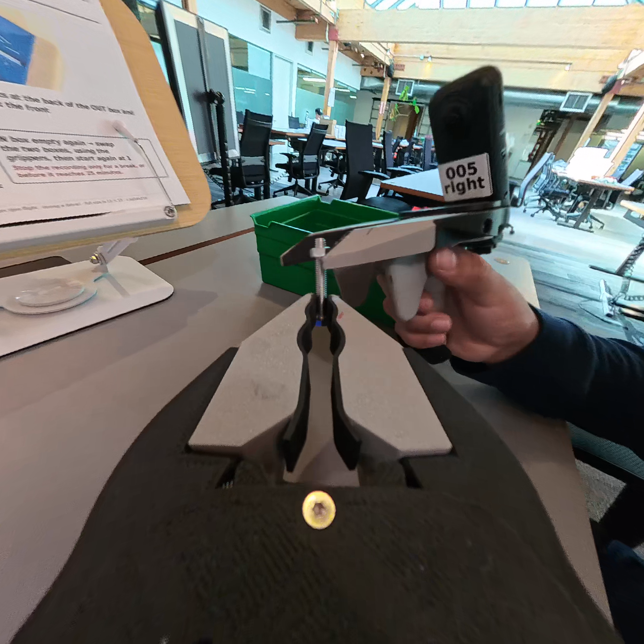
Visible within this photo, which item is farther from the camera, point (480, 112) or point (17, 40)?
point (17, 40)

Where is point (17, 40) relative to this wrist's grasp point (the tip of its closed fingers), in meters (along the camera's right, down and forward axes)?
(-0.245, -0.212, 0.066)

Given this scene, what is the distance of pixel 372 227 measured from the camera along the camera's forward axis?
0.139m

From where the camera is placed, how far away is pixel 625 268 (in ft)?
9.159

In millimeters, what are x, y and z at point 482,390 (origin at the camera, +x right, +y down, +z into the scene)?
(175, 75, 295)

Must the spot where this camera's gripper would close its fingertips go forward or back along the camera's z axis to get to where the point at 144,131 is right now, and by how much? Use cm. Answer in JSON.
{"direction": "forward", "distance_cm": 13.6}

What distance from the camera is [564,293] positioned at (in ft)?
8.067

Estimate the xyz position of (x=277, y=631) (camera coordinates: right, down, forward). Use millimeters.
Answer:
(-6, 43, 37)

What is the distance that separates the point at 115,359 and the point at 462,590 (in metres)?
0.322

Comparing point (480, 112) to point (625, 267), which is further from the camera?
point (625, 267)

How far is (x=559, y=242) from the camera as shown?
3845mm

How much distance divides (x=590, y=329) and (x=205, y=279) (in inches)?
105.09

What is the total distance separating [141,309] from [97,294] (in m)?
0.065

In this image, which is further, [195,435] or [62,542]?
[62,542]

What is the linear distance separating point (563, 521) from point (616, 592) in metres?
0.168

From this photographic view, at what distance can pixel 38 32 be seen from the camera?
22.8cm

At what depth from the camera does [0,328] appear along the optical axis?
27.9 cm

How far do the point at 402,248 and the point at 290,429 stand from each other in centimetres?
10.9

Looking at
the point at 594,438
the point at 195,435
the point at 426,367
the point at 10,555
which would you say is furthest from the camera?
the point at 594,438

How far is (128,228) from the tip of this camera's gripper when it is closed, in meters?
0.232

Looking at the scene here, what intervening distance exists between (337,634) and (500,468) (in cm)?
4.5

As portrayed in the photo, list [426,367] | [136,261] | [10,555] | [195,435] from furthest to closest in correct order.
[136,261], [10,555], [426,367], [195,435]

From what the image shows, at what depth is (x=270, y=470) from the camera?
7.4cm

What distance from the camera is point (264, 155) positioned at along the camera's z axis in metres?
2.981

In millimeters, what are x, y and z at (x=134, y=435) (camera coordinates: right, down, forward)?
(-146, 89, 211)

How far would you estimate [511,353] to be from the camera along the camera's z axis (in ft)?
0.770

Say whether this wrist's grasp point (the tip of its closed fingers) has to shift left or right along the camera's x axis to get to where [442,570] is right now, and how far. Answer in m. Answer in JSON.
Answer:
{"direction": "right", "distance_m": 0.020}
